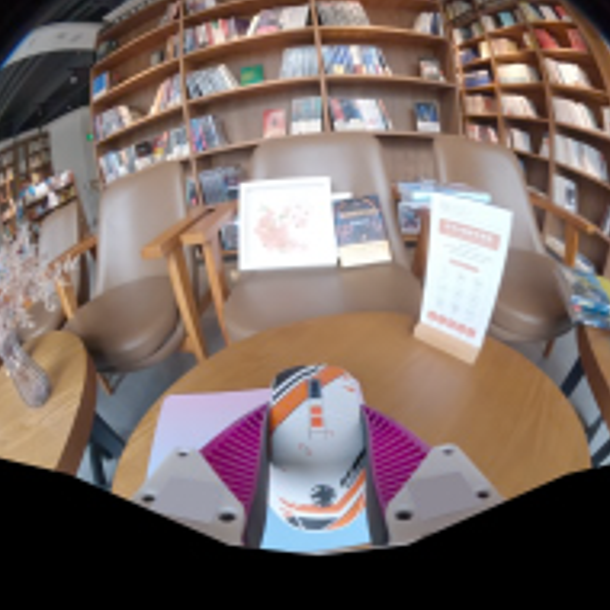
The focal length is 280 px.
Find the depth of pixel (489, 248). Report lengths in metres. 0.265 metres
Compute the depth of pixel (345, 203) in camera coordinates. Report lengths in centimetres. 82.1 centimetres
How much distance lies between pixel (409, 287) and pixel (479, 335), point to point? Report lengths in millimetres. 365 millimetres
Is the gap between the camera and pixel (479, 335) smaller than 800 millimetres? Yes
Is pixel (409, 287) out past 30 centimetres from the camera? Yes
